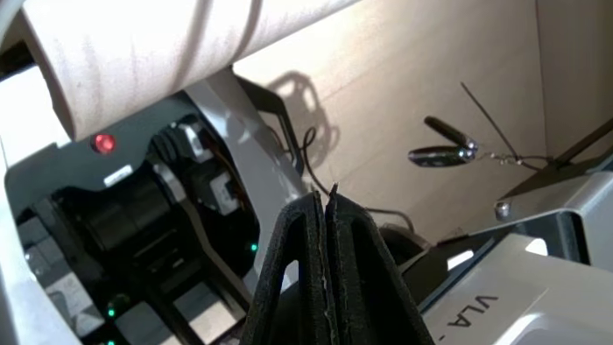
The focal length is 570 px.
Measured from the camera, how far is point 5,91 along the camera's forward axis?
66.2 centimetres

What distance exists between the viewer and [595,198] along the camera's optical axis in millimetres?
387

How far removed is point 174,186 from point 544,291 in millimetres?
652

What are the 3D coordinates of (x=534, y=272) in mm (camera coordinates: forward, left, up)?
(344, -136, -61)

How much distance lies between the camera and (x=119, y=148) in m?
0.813

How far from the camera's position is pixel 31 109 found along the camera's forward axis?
2.261 ft

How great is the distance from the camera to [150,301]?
2.783 feet

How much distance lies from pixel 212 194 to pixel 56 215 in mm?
232

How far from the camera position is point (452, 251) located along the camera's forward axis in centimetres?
38.9

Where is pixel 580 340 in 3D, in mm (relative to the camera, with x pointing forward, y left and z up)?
(297, -142, -88)

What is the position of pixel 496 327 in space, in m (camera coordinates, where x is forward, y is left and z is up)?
(0.315, -0.106, -0.086)

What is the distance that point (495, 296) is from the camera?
1.108 ft

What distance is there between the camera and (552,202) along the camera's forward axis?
0.394 metres

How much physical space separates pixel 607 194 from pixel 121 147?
63.1 centimetres

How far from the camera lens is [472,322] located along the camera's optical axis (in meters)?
0.325

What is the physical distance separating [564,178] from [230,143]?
50.1 centimetres
